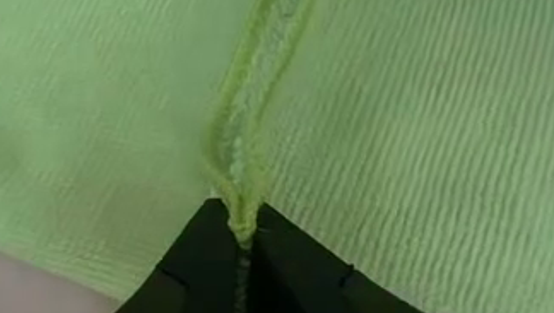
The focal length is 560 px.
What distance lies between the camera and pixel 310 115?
5.82 inches

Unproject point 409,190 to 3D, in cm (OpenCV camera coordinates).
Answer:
(3.2, 0.8, 14.7)

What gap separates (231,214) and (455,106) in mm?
82

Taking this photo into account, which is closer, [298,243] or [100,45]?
[298,243]

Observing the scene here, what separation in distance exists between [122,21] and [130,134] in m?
0.032

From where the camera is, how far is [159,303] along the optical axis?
65 mm

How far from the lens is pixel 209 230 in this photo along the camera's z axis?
3.52 inches

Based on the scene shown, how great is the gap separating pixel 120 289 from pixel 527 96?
11.9 cm

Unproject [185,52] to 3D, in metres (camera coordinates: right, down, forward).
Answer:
(-0.025, -0.028, 0.146)

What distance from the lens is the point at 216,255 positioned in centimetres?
7.9

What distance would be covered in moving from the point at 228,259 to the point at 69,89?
82 millimetres

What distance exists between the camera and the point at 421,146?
0.151 meters

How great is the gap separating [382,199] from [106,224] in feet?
0.226

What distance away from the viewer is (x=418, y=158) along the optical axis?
0.492 feet

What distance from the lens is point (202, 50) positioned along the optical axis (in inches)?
5.80

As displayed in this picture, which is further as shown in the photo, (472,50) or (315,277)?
(472,50)

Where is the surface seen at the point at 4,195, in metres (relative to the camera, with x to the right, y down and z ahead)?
(-0.068, 0.010, 0.129)

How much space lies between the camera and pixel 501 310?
14.5 cm

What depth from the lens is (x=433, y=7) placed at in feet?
0.532

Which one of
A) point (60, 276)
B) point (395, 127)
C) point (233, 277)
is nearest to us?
point (233, 277)

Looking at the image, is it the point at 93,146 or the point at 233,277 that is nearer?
the point at 233,277

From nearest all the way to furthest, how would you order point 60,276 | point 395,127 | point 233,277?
point 233,277 < point 60,276 < point 395,127

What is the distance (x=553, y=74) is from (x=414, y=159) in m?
0.049
